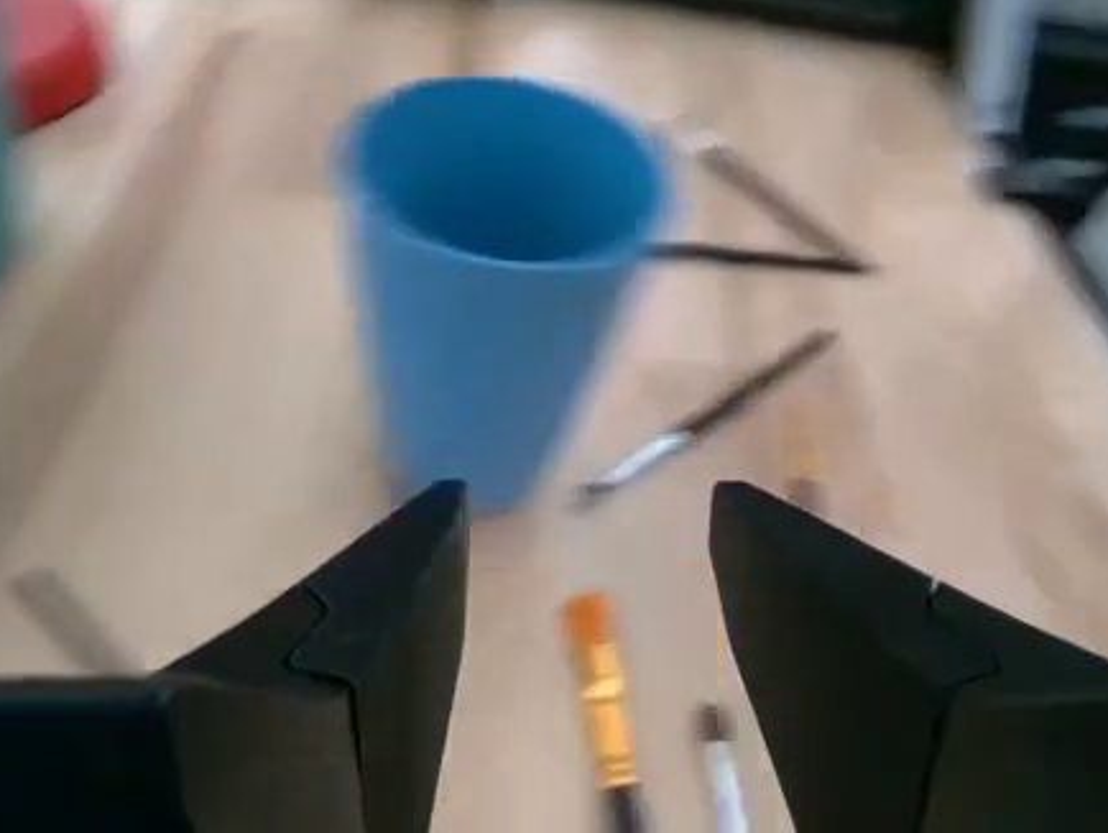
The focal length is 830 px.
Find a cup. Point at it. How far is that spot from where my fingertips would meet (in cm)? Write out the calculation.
Where the fingertips would meet: pixel (596, 525), depth ≈ 11.0 cm
Cup: pixel (501, 274), depth ≈ 18.4 cm
Forward = object depth - fingertip depth = 18.4 - 11.0 = 7.4 cm
Right of the fingertips ≈ -1.4 cm
Down from the fingertips ≈ -4.2 cm
Total distance = √(forward² + right² + down²) = √(7.4² + (-1.4)² + (-4.2)²) = 8.6 cm
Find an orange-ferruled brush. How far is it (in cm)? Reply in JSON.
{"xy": [596, 683], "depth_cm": 24.7}
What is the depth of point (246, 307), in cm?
33.3
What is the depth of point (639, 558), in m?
0.281
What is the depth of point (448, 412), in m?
0.230
